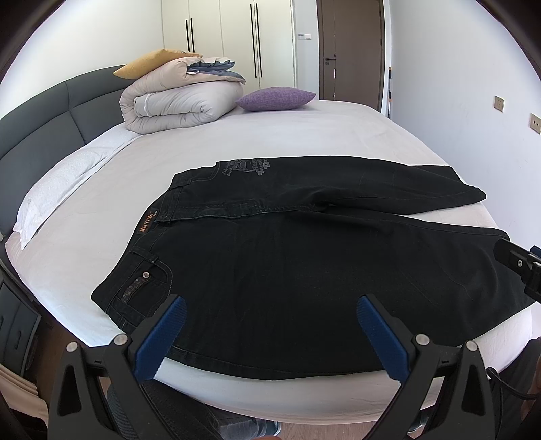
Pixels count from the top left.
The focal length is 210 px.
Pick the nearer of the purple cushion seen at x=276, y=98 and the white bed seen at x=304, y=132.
The white bed
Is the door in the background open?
No, it's closed.
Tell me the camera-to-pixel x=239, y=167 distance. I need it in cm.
About 45.1 cm
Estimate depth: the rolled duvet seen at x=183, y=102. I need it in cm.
About 85.8 cm
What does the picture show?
A pair of black pants lies spread on a bed with a white sheet, with bedding and cushions piled behind it and gripper fingers with blue pads in the foreground.
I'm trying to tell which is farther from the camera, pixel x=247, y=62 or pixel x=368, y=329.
Pixel x=247, y=62
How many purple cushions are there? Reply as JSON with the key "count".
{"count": 1}
